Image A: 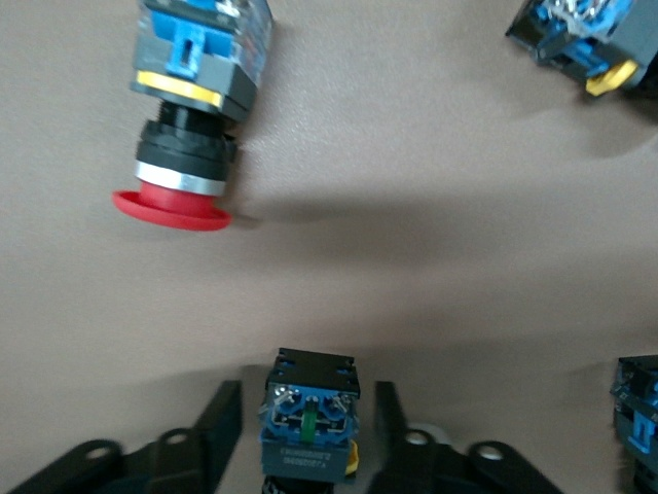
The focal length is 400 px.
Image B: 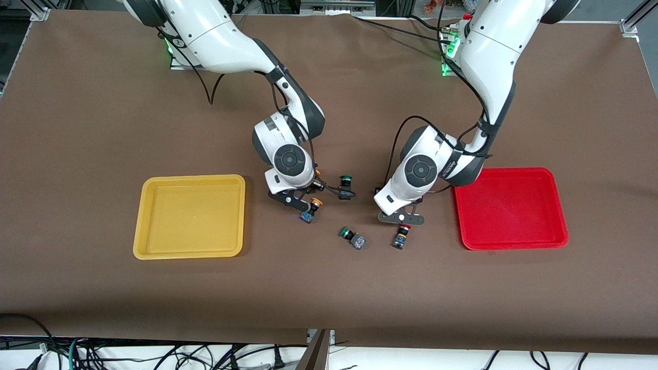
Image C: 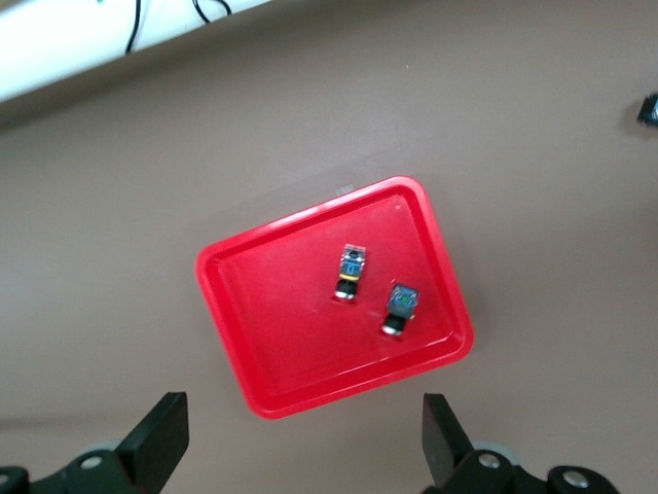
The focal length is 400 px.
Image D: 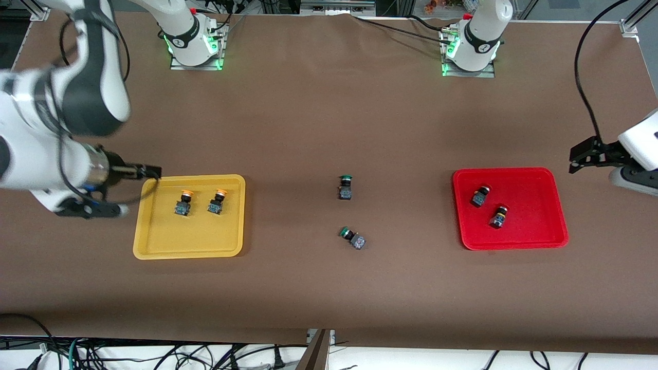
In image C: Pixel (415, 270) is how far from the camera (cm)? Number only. 55.5
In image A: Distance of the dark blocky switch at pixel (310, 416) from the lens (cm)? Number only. 14.3
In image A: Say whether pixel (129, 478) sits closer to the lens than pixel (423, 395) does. yes
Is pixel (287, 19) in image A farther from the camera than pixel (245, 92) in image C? no
